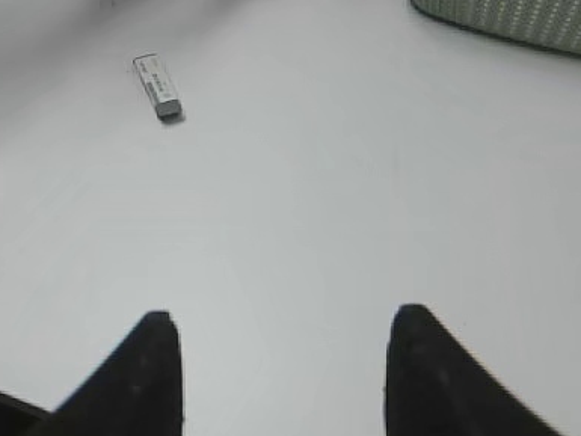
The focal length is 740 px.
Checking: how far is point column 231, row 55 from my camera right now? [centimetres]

approximately 47.8 centimeters

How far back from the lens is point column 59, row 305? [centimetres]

approximately 36.5 centimeters

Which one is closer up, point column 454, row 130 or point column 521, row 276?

point column 521, row 276

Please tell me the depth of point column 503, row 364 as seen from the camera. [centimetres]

approximately 34.9 centimeters

